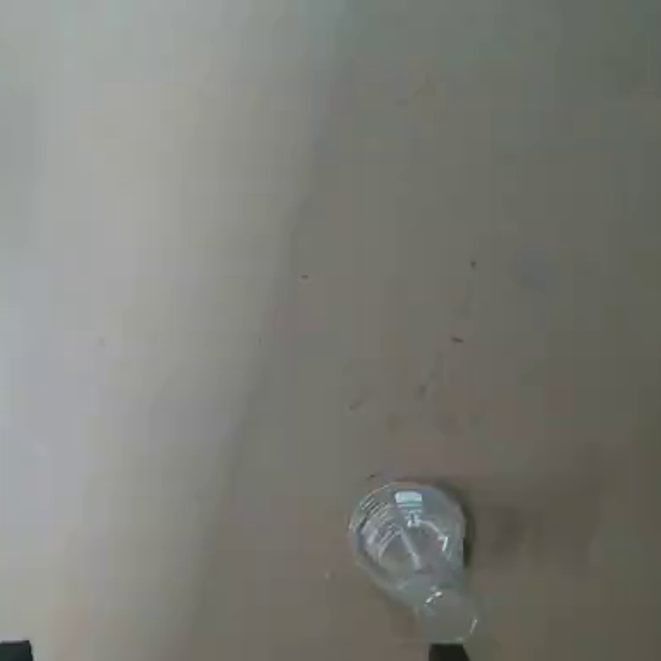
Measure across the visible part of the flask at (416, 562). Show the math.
Physical span ≈ 7.8 cm
Edge pixels: (363, 567), (466, 559)
Apparent span = √((466 - 363)² + (567 - 559)²) = 103 px
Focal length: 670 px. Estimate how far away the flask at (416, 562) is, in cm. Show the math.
Distance = focal length · physical span / apparent span = 670 · 7.8 / 103 = 50.7 cm
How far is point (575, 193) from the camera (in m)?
0.471
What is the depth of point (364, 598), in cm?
51.6
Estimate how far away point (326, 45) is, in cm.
46.3
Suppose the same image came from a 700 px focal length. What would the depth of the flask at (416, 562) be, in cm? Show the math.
Distance = focal length · physical span / apparent span = 700 · 7.8 / 103 = 53.0 cm
